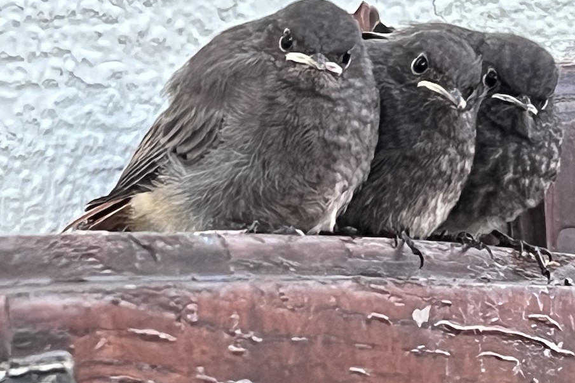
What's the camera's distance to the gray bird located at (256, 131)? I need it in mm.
Its depth is about 488 mm.
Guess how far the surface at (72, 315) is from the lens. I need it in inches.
I'd estimate 14.5 in.
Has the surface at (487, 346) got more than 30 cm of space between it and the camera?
Yes
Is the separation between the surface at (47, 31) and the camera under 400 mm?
No
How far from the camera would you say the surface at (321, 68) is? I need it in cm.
48.2 cm from the camera.
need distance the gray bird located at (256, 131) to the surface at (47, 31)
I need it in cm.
I'd say 9.4 cm.
